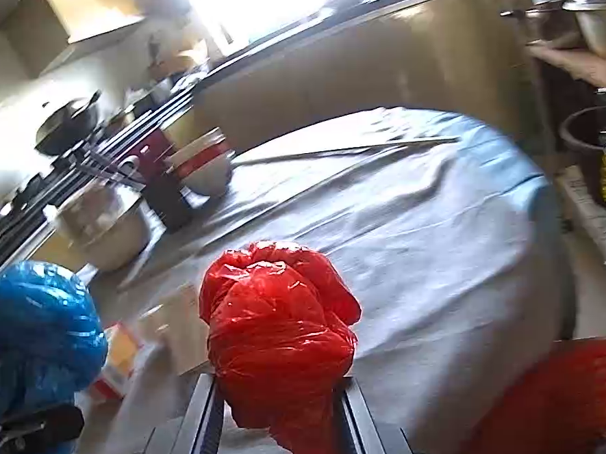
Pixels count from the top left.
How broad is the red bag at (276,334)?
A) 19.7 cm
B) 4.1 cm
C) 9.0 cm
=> B
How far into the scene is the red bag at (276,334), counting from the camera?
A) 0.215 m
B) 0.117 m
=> B
